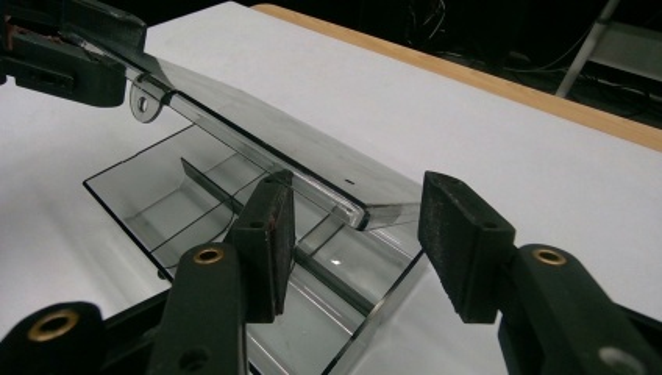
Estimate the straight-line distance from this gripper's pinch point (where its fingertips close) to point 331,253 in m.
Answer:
0.113

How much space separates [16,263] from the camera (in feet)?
0.710

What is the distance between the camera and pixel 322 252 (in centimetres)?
22.0

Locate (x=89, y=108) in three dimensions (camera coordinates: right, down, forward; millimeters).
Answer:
(-244, -80, 342)

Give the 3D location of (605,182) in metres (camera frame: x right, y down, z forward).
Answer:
(0.217, -0.004, 0.267)

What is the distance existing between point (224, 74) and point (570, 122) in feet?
1.199

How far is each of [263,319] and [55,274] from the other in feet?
0.695

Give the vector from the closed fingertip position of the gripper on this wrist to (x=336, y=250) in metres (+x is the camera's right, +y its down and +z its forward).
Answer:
(-0.005, 0.035, 0.109)

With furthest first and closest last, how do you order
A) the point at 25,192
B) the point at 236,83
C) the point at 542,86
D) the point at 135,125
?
the point at 542,86 > the point at 236,83 > the point at 135,125 > the point at 25,192

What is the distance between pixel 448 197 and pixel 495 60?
1.618 meters

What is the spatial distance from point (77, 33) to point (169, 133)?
0.135m

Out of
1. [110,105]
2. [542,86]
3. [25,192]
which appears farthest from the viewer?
[542,86]

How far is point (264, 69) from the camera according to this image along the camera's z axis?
398 millimetres

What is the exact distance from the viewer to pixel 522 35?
1.668 metres

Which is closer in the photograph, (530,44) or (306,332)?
(306,332)

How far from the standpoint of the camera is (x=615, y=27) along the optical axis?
121.9 cm

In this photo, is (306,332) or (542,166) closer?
(306,332)

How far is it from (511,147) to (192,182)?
0.877ft

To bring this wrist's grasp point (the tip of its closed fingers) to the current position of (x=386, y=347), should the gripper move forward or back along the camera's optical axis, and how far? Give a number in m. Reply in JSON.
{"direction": "forward", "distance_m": 0.068}

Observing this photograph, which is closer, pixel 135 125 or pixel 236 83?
pixel 135 125

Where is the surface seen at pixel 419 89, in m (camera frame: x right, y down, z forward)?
(0.095, -0.104, 0.363)

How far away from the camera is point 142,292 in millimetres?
202

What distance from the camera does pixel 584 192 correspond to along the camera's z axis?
25.9cm

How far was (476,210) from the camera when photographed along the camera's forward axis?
0.236ft

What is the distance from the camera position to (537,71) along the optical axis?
1.685m

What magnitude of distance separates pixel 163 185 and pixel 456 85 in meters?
0.309

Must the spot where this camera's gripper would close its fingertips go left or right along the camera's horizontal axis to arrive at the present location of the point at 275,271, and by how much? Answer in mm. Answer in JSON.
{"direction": "left", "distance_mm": 20}
